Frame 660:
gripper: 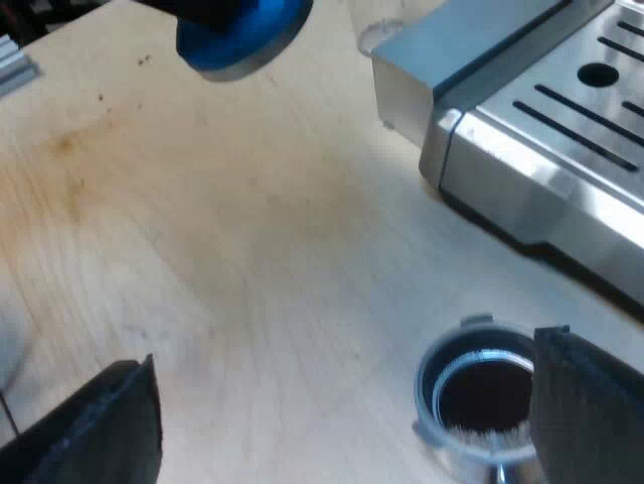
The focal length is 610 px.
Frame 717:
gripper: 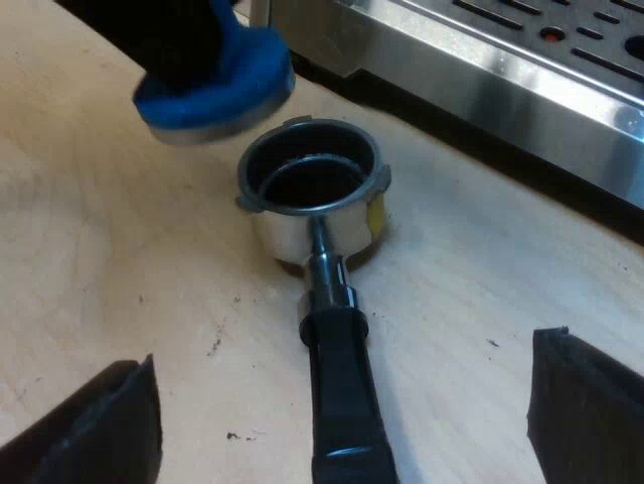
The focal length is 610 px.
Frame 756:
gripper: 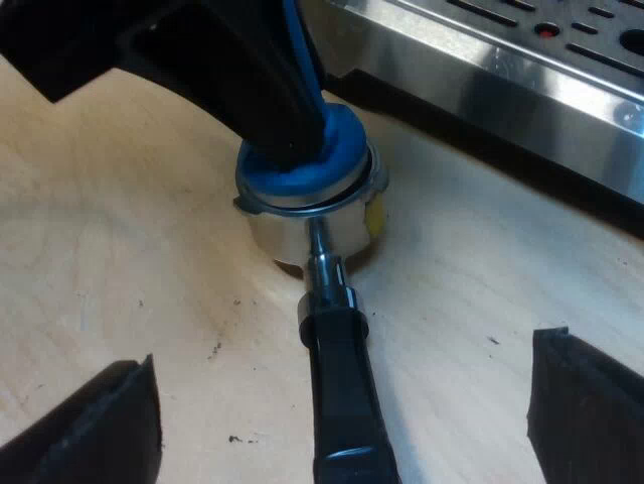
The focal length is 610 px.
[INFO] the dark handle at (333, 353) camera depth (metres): 0.211
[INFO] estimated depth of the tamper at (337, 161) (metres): 0.223
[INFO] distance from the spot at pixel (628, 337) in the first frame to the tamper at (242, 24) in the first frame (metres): 0.214
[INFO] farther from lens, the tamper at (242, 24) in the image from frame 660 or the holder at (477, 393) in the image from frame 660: holder
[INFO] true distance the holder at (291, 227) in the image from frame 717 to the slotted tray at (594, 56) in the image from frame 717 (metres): 0.146
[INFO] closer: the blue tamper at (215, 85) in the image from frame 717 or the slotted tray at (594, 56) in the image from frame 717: blue tamper
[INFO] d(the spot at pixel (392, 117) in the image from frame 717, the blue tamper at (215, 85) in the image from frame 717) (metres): 0.163
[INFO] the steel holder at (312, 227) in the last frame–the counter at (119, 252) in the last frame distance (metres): 0.098
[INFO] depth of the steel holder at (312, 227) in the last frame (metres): 0.232
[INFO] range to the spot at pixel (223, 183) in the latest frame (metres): 0.300
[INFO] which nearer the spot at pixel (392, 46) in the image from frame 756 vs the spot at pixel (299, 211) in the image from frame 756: spot at pixel (299, 211) in the image from frame 756
